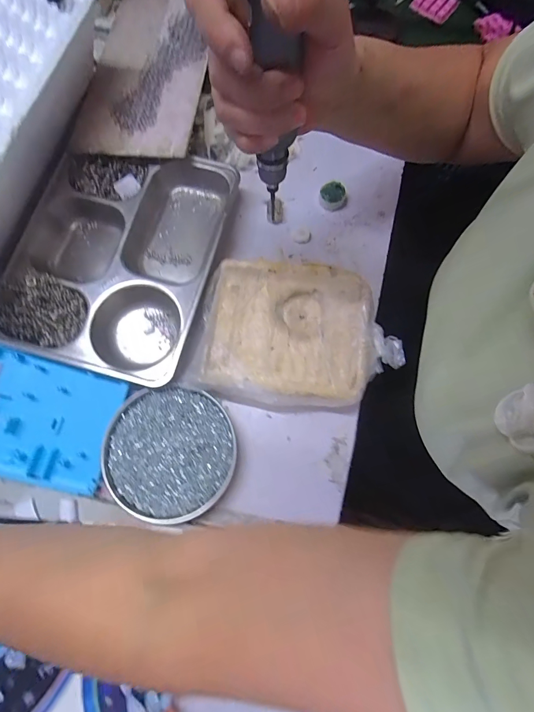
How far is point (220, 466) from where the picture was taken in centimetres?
36.9

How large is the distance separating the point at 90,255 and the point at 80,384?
0.170 metres

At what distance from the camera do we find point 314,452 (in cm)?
38.6

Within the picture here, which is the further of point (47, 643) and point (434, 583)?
point (47, 643)

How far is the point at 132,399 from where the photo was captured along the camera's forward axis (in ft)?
1.229

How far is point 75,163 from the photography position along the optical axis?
1.367 ft

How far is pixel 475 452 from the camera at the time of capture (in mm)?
245

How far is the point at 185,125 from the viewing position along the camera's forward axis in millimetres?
428

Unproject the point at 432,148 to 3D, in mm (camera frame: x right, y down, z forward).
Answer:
(167, -210, 351)

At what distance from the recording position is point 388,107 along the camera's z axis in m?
0.279

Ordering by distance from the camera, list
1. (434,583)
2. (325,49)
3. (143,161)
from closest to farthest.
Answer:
(434,583), (325,49), (143,161)

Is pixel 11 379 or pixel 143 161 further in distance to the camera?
pixel 143 161

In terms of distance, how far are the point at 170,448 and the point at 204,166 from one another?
1.107 feet

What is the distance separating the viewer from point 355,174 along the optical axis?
1.491 ft

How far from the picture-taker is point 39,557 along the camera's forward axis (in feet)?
0.814

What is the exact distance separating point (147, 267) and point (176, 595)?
1.142 feet

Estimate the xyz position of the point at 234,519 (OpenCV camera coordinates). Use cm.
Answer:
(-3.4, 17.1, 36.5)

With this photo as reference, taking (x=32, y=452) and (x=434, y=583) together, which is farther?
(x=32, y=452)

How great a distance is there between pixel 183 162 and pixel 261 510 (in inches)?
16.40

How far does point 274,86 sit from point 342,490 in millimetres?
354

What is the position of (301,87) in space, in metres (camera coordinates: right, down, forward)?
(0.020, -0.152, 0.197)

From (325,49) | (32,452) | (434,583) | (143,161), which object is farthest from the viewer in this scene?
(143,161)

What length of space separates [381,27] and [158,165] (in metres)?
0.397
